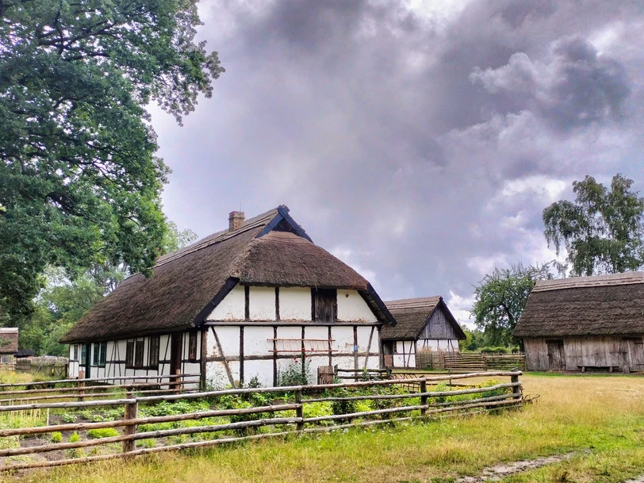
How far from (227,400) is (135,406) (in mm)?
6432

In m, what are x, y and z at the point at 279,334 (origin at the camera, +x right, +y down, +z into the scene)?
(-1.61, 3.52, 19.50)

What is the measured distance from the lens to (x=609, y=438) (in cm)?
945

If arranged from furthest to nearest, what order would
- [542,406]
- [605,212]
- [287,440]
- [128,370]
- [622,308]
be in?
1. [605,212]
2. [622,308]
3. [128,370]
4. [542,406]
5. [287,440]

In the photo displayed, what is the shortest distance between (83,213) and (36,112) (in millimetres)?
3218

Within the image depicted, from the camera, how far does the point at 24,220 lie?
13799mm

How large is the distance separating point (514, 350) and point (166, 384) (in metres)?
41.4

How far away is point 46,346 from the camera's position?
54.4 metres

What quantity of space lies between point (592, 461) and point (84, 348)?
27.9 m

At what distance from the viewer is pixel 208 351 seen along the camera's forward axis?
1777 cm

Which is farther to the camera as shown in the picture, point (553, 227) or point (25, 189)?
point (553, 227)

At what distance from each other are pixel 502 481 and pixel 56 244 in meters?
12.8

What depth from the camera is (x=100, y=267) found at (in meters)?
53.0

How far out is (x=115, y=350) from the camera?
24662 millimetres

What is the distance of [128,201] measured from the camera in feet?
53.5

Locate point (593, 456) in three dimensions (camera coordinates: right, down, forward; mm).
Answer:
(4200, 3330, 7957)

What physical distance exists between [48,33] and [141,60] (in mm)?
2777

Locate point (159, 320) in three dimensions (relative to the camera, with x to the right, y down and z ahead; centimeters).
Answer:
(-620, 300, 1963)

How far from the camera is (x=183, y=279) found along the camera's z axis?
72.2 ft

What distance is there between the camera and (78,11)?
15.6 meters

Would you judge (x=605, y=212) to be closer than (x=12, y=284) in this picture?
No

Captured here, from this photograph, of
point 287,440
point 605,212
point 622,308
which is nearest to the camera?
point 287,440
